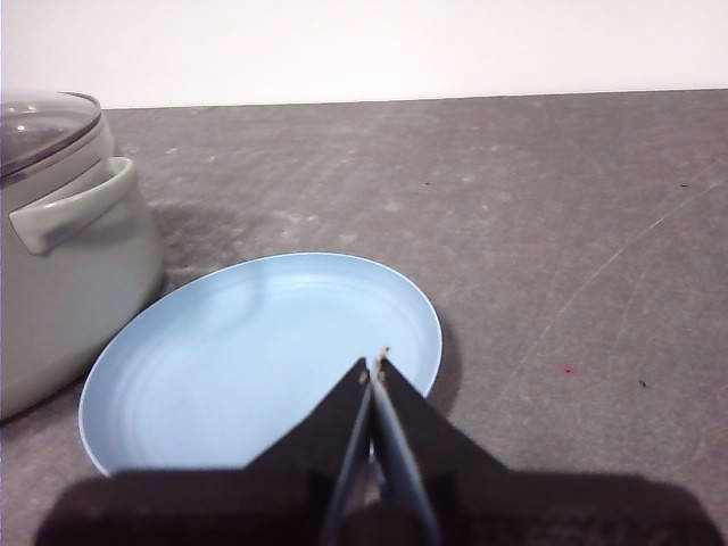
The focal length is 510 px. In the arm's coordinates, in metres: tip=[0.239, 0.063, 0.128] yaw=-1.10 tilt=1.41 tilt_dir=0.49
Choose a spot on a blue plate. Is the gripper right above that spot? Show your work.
Blue plate: pixel (233, 357)
Spot straight below the gripper: below the image
Gap right in the image ≈ -0.096 m
Gap up in the image ≈ 0.150 m
Image right, in the arm's axes = (cos(yaw), sin(yaw)) = (cos(-1.10), sin(-1.10)) = (0.454, -0.891)
Image up, in the arm's axes = (-sin(yaw), cos(yaw)) = (0.891, 0.454)
Move = gap right × image right + gap up × image up = -0.096 × (0.454, -0.891) + 0.150 × (0.891, 0.454) = (0.090, 0.154) m
Goal = tip + move = (0.239, 0.063) + (0.090, 0.154) = (0.329, 0.217) m
Length of the move = √(0.090² + 0.154²) = 0.178 m
Lined up (within 0.02 m)? 0.178 ≥ 0.02, so no
